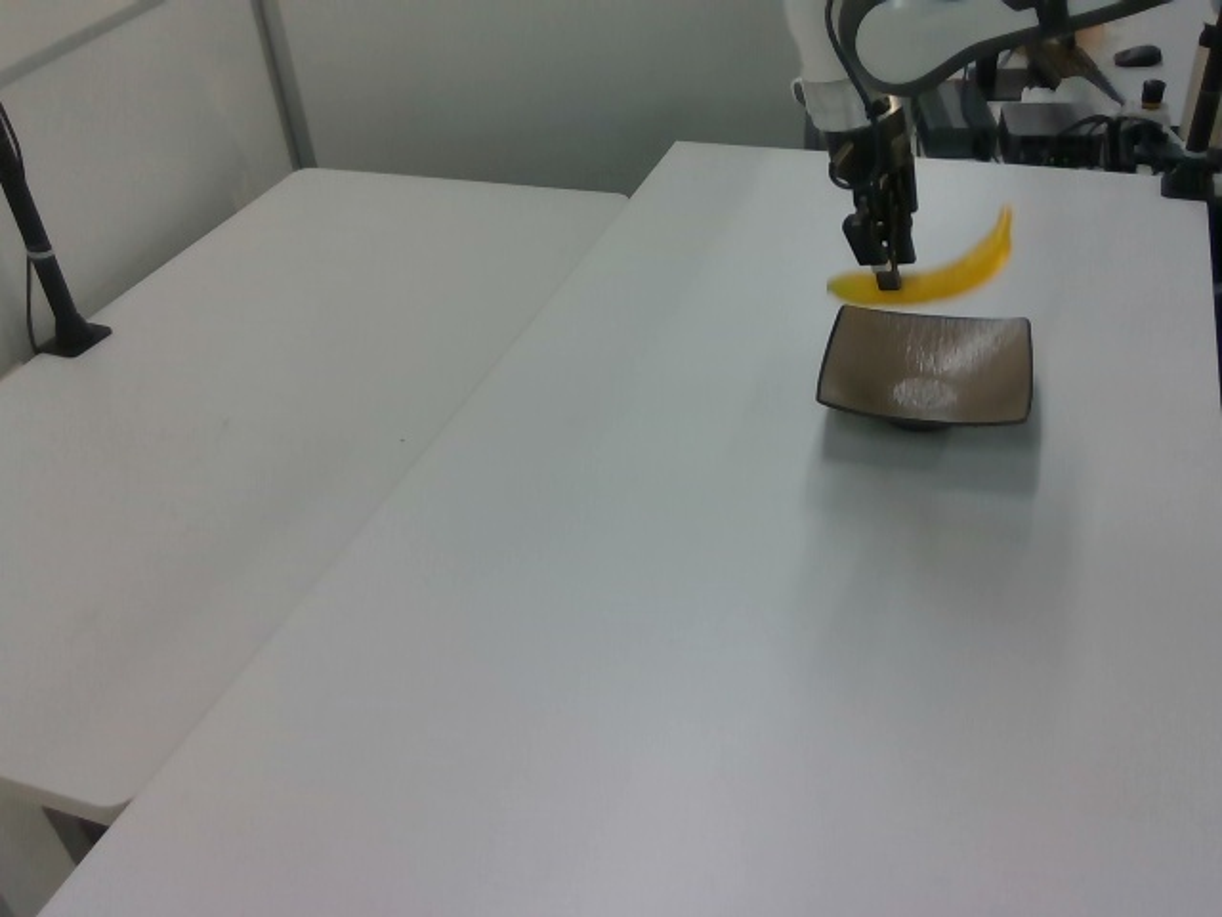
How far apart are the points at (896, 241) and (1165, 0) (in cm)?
38.6
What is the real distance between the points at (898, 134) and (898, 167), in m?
0.030
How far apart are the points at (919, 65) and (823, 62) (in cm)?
14.2
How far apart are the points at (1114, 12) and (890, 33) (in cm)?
15.9
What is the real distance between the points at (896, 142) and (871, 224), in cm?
7.7
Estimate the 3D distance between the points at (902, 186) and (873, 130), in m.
0.083
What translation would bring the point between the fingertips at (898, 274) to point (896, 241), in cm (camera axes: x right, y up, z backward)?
-0.1, 3.4, -0.2
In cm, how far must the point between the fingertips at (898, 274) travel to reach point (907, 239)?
3.6
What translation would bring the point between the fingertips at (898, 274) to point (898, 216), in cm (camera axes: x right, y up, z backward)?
-0.2, 5.7, 1.0
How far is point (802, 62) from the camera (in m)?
1.057
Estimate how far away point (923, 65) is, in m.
0.908
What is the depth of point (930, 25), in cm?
88.8
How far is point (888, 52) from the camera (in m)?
0.907
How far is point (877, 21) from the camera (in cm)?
90.0
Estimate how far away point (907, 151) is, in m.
1.095
